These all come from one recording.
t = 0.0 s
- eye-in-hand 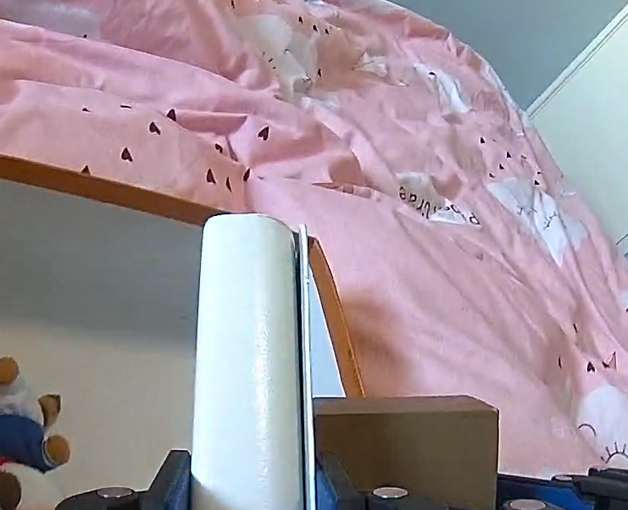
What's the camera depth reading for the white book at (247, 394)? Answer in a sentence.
The camera is 13.8 cm from the white book at (247, 394).

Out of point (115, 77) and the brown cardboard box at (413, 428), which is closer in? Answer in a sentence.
That's the brown cardboard box at (413, 428).

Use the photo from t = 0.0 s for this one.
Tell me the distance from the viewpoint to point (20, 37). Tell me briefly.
About 55.2 cm.

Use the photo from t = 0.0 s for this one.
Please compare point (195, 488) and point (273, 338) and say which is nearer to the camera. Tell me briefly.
Should be point (195, 488).

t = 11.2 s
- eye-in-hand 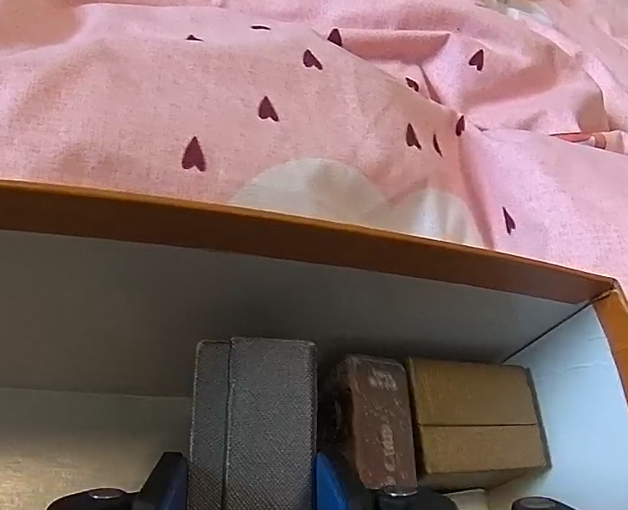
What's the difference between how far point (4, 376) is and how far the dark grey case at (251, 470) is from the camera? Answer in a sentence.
It's 5.5 cm deeper.

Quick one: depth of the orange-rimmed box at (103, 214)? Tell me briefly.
About 13.5 cm from the camera.

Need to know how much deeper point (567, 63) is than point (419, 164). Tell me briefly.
Roughly 11.8 cm farther from the camera.

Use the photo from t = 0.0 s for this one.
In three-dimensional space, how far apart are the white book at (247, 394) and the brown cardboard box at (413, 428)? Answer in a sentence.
They're about 7.5 cm apart.

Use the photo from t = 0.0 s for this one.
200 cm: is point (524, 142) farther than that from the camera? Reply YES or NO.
NO

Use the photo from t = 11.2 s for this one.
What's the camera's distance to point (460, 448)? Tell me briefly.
About 21.2 cm.

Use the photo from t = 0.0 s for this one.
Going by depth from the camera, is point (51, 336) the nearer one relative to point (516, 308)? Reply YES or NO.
YES

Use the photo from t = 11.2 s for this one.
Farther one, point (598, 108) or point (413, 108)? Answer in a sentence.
Point (598, 108) is deeper.

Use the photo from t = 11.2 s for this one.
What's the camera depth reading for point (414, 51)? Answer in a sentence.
Point (414, 51) sits about 39.6 cm away.

